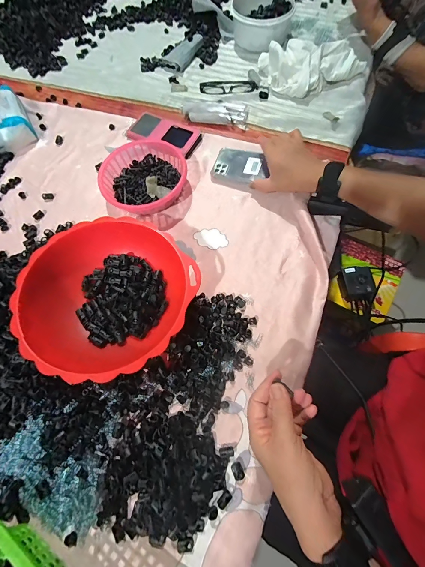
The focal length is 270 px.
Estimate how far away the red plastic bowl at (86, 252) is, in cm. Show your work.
Edge pixels: (11, 296), (195, 296)
Actual size ≈ 28.7 cm
Size in pixels = 195 - 11 = 184 px
Distance = focal length · actual size / size in pixels = 270 · 28.7 / 184 = 42.1 cm
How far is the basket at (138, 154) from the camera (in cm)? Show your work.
Edge pixels: (97, 178), (187, 178)
Actual size ≈ 18.3 cm
Size in pixels = 187 - 97 = 90 px
Distance = focal length · actual size / size in pixels = 270 · 18.3 / 90 = 54.9 cm
